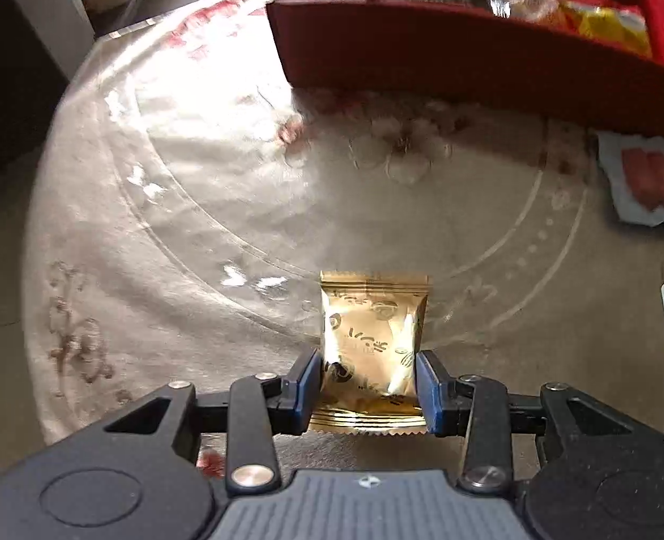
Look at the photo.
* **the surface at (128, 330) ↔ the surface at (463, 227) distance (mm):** 180
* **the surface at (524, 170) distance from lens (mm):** 195
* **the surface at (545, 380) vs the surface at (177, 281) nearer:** surface at (545, 380)
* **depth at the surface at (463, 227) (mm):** 187
